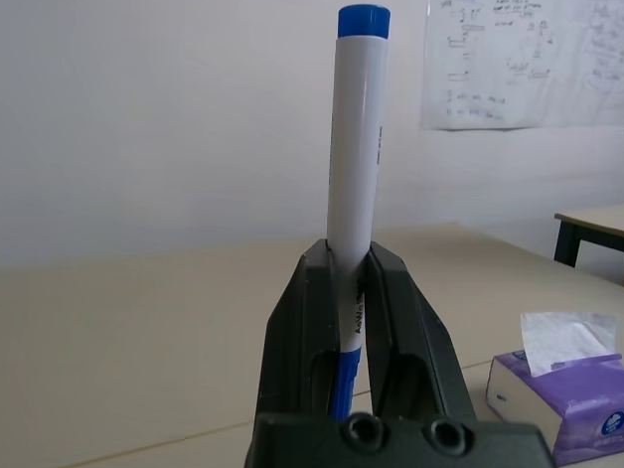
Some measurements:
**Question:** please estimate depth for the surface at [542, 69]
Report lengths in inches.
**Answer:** It's about 55.2in away.

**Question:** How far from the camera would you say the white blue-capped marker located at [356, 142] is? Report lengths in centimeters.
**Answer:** I'd say 10.8cm.

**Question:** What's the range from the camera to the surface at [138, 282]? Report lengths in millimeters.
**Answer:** Around 727mm.

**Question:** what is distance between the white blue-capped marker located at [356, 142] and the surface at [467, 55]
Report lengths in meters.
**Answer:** Roughly 1.379m.

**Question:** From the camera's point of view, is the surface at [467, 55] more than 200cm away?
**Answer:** No

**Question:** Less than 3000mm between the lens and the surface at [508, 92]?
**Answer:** Yes

